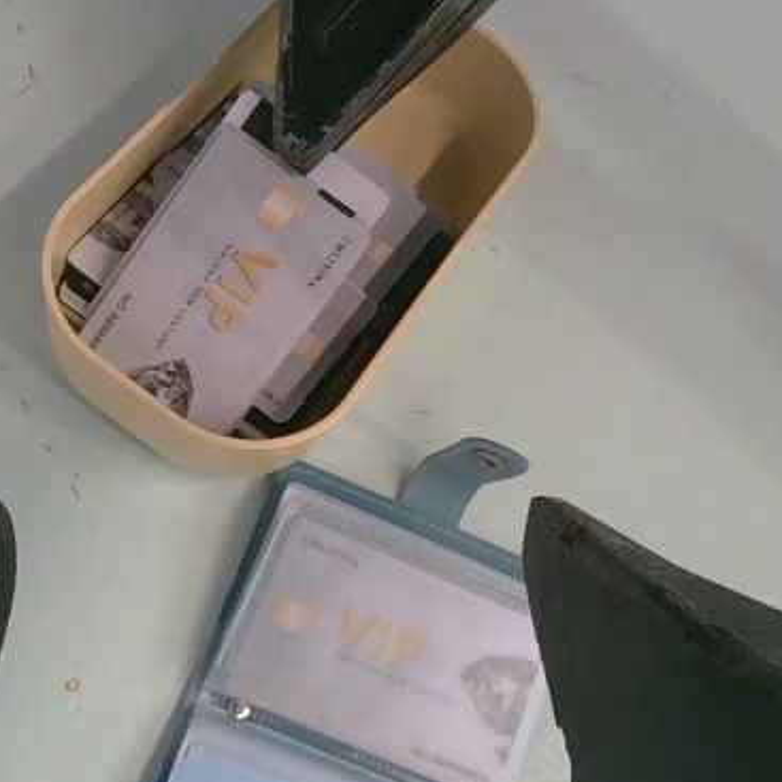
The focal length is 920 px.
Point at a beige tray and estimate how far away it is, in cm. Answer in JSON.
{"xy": [450, 133], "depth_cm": 34.9}
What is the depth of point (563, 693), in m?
0.129
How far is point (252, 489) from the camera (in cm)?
29.3
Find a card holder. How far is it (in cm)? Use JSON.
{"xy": [363, 702], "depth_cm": 26.3}
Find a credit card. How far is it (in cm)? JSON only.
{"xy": [382, 650], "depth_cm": 26.7}
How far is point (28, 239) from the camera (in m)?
0.306
